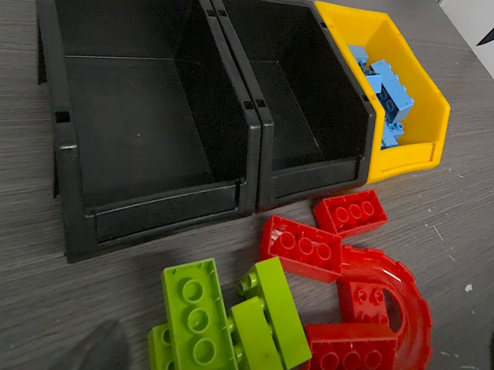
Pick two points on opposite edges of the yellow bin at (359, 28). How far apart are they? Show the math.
Physical size ≈ 19.1 cm
Edge pixels: (369, 11), (416, 171)
Size in the image = sqrt((416 - 369)^2 + (171 - 11)^2) = 167 px
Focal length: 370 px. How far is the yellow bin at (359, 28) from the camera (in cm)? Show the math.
Depth = focal length * physical size / size in the image = 370 * 19.1 / 167 = 42.3 cm
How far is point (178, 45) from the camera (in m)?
0.355
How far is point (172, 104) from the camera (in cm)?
33.6
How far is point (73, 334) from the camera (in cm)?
21.9
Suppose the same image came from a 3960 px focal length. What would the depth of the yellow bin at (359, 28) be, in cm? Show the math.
Depth = focal length * physical size / size in the image = 3960 * 19.1 / 167 = 452.9 cm
